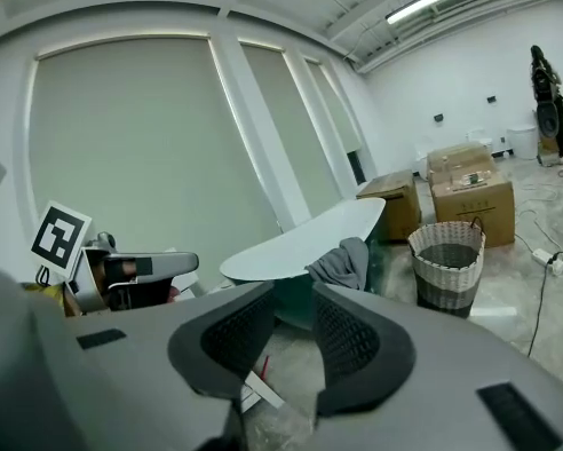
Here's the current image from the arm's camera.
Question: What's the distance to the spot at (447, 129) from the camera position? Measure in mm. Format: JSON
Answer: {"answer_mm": 2041}

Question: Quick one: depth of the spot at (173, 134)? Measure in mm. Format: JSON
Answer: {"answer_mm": 996}

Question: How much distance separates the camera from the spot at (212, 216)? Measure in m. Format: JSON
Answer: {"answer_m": 1.166}

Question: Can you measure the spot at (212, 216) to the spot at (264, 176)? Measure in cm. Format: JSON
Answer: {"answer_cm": 50.9}

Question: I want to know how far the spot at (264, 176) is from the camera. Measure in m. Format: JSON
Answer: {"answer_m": 1.339}

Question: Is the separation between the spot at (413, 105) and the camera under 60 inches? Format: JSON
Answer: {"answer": false}

